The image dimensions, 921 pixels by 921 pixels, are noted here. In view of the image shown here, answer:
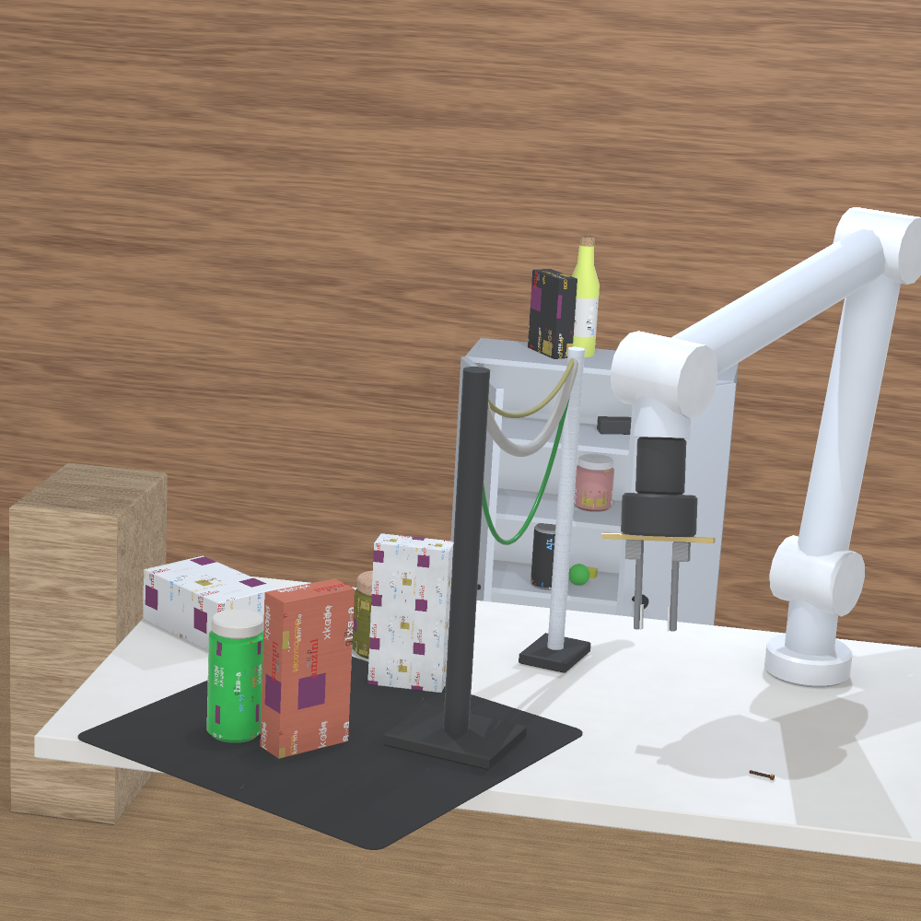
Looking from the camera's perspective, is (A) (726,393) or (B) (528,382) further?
(B) (528,382)

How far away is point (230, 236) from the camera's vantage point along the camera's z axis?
15.610 feet

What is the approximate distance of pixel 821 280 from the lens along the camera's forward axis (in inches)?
95.11

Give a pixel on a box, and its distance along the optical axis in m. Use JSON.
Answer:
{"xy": [307, 667], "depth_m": 2.267}

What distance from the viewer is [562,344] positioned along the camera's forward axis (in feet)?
13.093

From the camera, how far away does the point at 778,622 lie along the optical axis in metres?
4.762

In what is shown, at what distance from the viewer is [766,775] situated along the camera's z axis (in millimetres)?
2296

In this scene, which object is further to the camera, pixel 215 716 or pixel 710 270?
pixel 710 270

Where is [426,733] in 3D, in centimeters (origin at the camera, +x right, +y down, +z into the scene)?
(-3.8, 30.6, 232.6)

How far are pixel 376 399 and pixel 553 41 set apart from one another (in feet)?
2.987

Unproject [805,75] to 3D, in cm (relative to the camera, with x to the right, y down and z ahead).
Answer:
(73.6, -82.1, 443.4)

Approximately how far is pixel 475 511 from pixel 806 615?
1.741 feet

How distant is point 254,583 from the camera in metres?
2.621

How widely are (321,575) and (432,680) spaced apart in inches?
97.42

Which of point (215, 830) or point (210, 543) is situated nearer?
point (215, 830)

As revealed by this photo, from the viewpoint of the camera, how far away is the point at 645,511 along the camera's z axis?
226.1 centimetres

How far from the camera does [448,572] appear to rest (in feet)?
8.008

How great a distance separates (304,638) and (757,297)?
0.644 m
